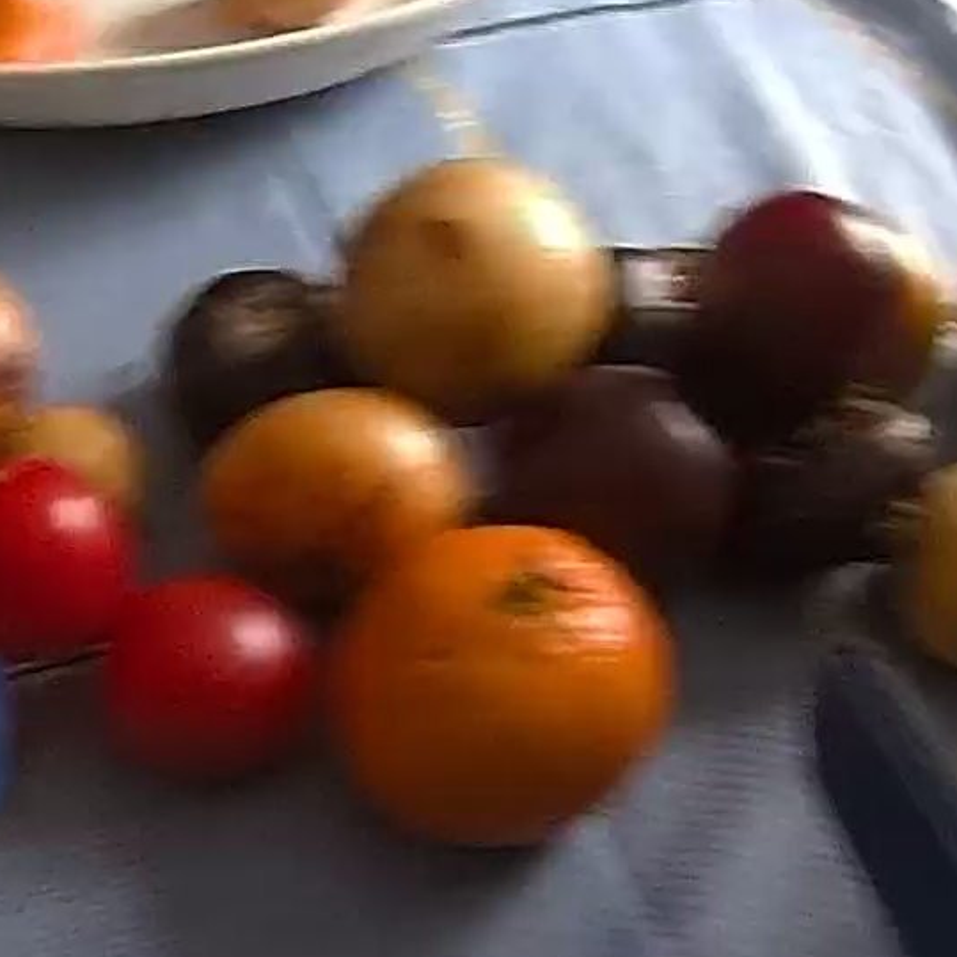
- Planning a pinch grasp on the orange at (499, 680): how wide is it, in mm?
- 46 millimetres
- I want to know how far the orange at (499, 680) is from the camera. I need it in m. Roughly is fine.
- 0.13 metres
